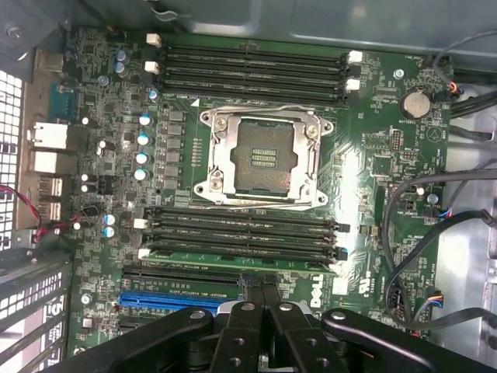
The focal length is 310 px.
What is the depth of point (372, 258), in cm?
24.0
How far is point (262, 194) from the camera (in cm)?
23.6
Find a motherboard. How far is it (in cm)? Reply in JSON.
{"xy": [235, 158], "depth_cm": 23.5}
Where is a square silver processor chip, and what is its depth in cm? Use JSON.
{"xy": [265, 148], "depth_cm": 23.6}
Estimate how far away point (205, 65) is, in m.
0.235
